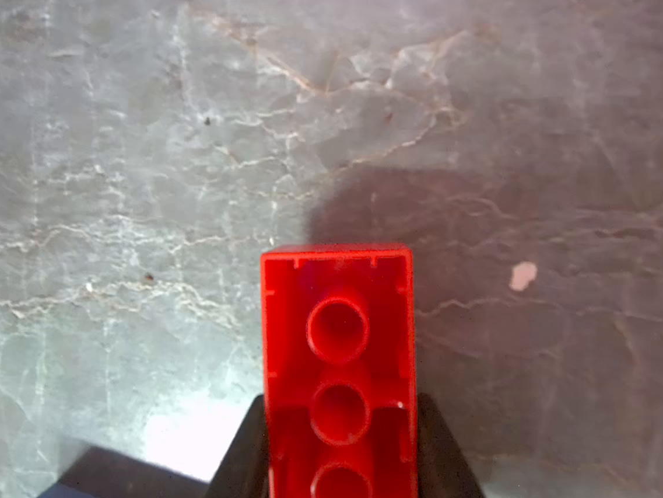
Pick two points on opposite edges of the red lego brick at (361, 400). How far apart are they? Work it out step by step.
Physical span ~ 3.1 cm
Opposite edges: (265, 403), (415, 399)
Apparent span = sqrt((415 - 265)**2 + (403 - 399)**2) = 150 px
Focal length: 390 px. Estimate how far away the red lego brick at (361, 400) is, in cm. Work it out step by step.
Distance = focal length * physical span / apparent span = 390 * 3.1 / 150 = 8.1 cm
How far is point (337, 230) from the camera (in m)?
0.106
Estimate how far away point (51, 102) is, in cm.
12.2
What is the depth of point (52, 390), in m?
0.121
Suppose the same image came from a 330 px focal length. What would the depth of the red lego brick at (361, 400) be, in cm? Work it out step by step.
Distance = focal length * physical span / apparent span = 330 * 3.1 / 150 = 6.8 cm
